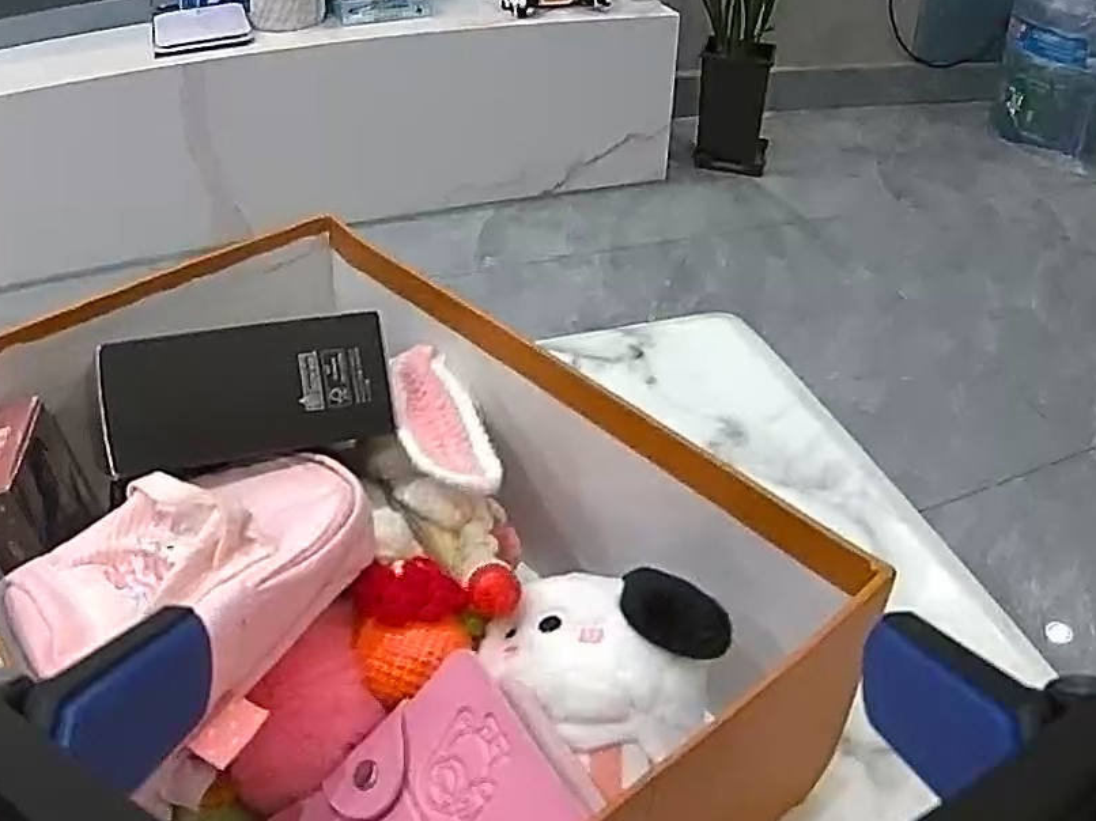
To push the pink plush toy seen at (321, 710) off the farther of the photo's left and right edges, which side of it do I poke, left or right? Answer: left
If this photo were rotated a quarter turn clockwise, which part would the pink plush toy end up in, top or bottom? Answer: top
